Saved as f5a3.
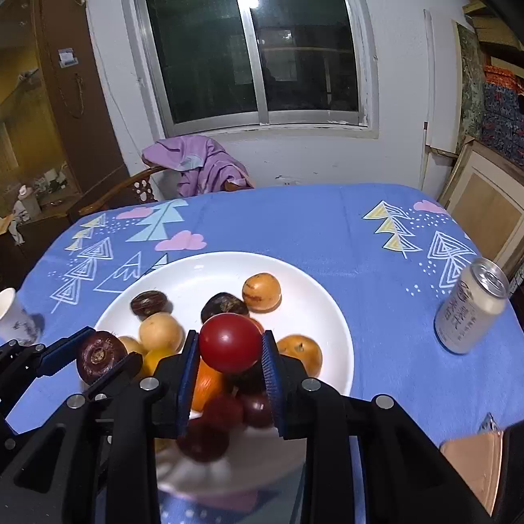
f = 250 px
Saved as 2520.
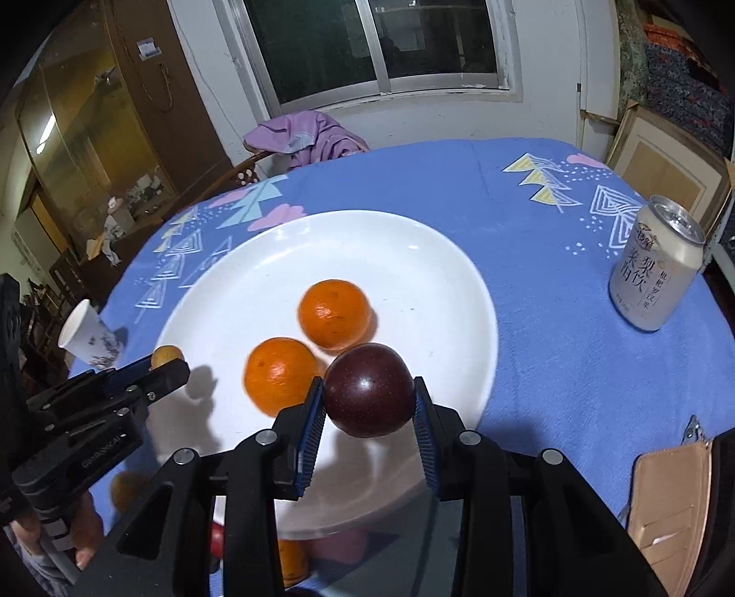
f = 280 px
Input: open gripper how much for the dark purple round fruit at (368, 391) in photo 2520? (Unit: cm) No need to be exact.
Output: 4 centimetres.
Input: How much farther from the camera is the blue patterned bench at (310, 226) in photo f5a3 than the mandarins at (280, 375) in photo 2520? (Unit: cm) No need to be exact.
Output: 23 centimetres.
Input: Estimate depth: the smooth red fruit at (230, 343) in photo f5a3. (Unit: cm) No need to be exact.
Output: 11 centimetres.
